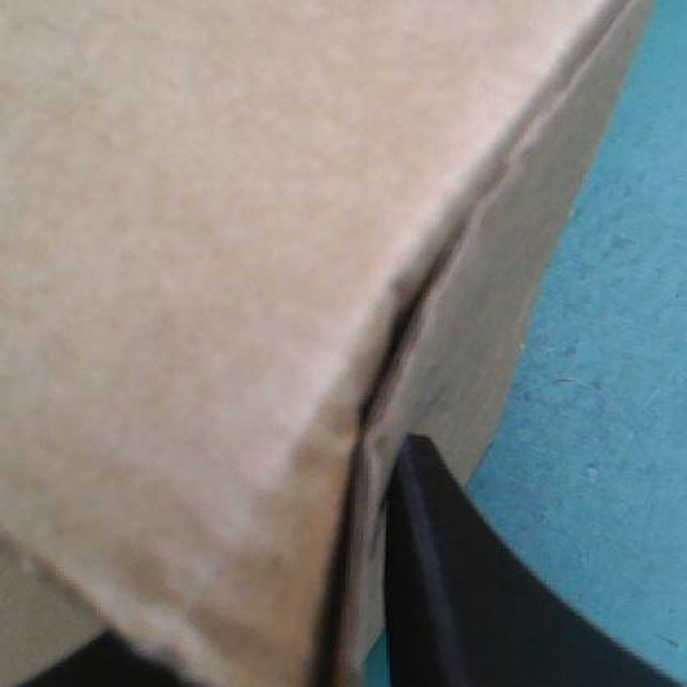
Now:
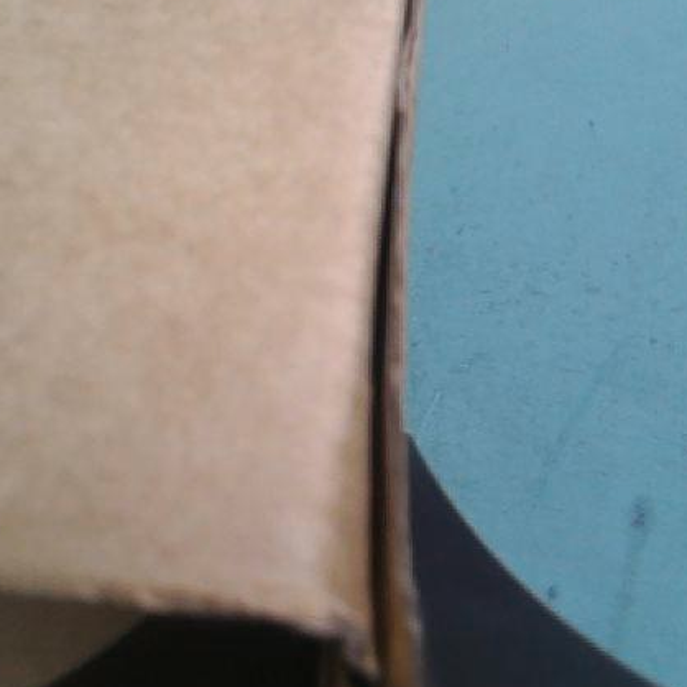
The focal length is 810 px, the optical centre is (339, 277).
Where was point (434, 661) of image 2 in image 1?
on the gripper
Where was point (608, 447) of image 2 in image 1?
out of view
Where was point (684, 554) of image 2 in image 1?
out of view
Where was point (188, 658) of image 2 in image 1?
on the gripper
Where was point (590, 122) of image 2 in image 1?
out of view
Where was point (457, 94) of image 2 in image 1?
out of view
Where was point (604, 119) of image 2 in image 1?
out of view
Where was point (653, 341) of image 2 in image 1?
out of view
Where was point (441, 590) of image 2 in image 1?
on the gripper
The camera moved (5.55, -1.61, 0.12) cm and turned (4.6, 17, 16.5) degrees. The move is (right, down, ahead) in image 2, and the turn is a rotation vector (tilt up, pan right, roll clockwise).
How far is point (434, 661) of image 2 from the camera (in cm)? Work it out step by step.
In image 1: it moves with the camera, so can't triangulate
Depth by eye ≈ 6.7 cm
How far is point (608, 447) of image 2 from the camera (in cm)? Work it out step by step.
In image 1: out of view, so can't triangulate
Depth by eye ≈ 26.6 cm
